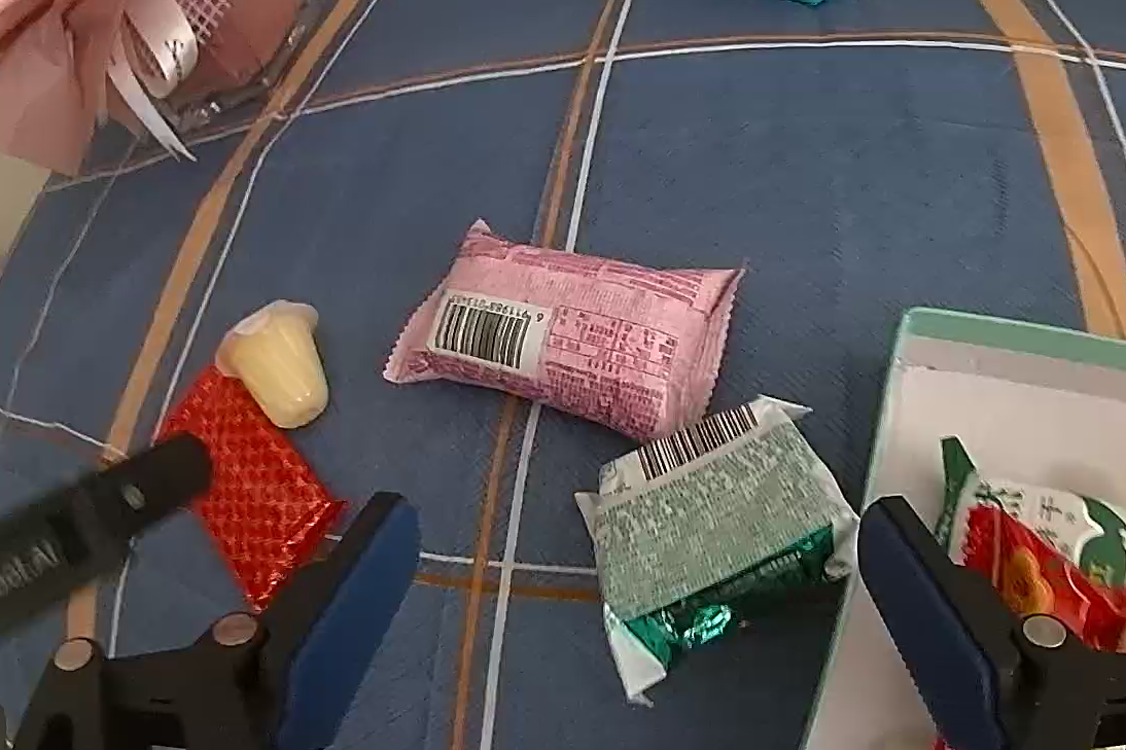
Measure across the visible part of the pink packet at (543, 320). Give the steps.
Physical size ~ 9.8 cm
Edges: (430, 294), (722, 362)
Apparent size = sqrt((722 - 430)**2 + (362 - 294)**2) = 300 px
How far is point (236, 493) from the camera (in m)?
0.206
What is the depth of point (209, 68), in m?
0.337
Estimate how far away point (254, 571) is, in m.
0.189
